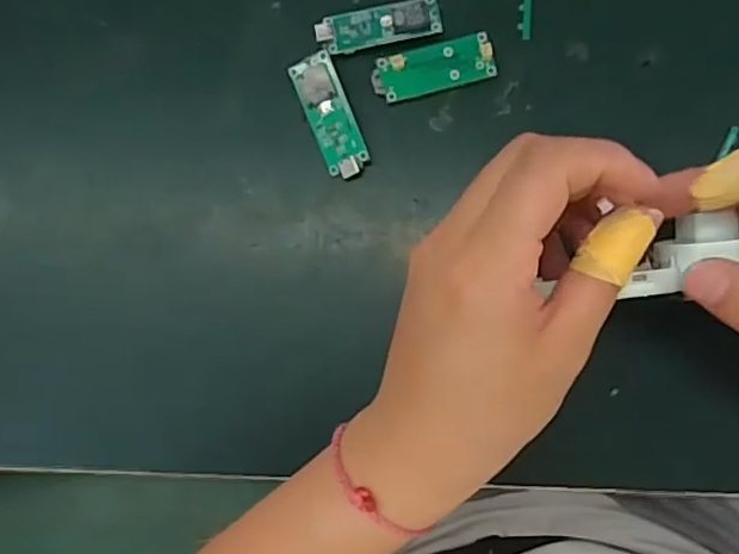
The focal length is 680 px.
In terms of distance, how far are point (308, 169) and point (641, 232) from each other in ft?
0.477

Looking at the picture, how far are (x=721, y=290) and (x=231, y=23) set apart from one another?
0.731 ft

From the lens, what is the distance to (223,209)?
30.1 centimetres

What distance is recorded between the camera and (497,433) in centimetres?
20.6

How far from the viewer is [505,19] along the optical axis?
293 mm

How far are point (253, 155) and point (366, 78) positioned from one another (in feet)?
0.189

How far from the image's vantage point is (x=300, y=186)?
0.298 meters

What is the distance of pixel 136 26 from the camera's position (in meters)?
0.305

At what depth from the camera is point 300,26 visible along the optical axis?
301mm

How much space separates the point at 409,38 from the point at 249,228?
10.3 cm

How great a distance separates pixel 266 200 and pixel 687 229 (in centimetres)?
16.9

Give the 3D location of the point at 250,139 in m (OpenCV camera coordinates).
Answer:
(-0.048, -0.056, 0.301)

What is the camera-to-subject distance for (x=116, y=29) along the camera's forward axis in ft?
1.004

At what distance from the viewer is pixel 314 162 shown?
0.976 feet

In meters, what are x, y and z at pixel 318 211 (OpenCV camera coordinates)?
(-0.020, -0.026, 0.297)

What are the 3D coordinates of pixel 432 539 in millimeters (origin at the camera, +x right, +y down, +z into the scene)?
(37, 150, 377)

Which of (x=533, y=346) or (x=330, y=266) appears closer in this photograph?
(x=533, y=346)

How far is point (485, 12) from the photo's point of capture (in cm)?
29.4
